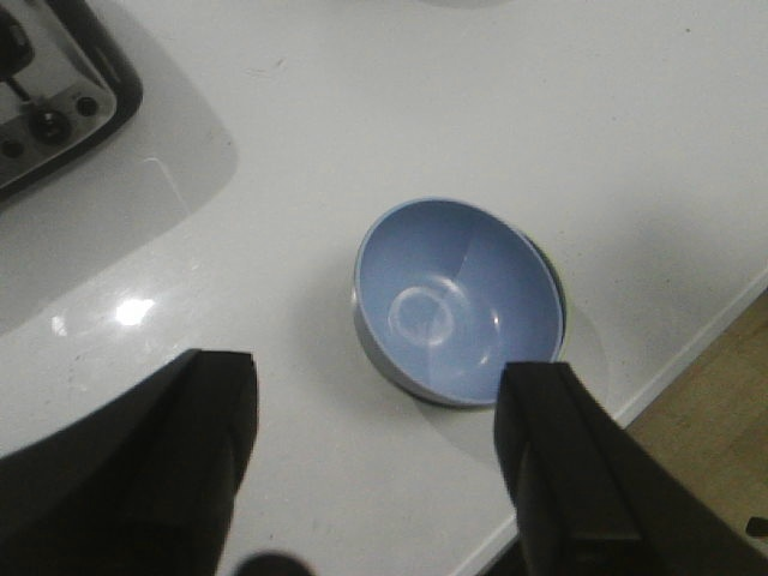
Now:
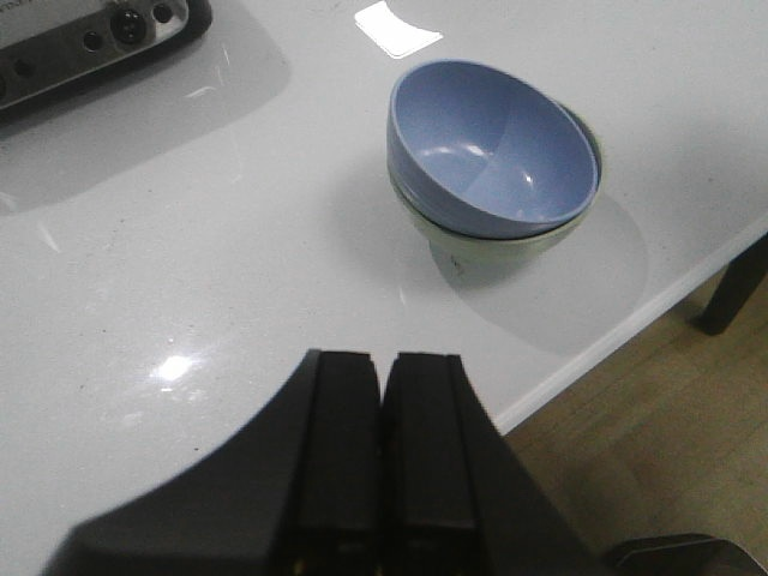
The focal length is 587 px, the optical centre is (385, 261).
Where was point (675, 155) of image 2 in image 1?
[633, 251]
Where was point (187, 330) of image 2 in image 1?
hidden
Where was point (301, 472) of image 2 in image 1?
on the gripper
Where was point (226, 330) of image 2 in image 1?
hidden
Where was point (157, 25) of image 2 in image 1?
[83, 120]
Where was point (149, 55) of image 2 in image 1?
[78, 150]
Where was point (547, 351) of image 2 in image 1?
hidden
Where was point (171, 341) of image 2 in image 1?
hidden
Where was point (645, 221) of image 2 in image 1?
[604, 332]
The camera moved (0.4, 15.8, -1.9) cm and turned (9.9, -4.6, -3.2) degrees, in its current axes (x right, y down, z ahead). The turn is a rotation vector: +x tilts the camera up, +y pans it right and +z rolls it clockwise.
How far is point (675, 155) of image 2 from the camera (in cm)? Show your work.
In image 1: (633, 251)
Lens distortion: small
Corrected for the turn = (633, 251) rotated by (-9.9, 4.6, 3.2) degrees = (692, 371)
Parallax in y = 371 − 155 = 216 px
Pixels from centre = 371 − 261 = 110 px
Depth = (focal length × move down − pixels from centre × move ahead) ÷ parallax = (587 × 15.8 − 110 × (-1.9)) ÷ 216 = (9274.6 − (-209)) ÷ 216 = 9483.6 ÷ 216 = 43.9 cm
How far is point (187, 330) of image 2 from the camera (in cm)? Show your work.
In image 1: hidden, so can't triangulate
Depth by eye ≈ 37.9 cm
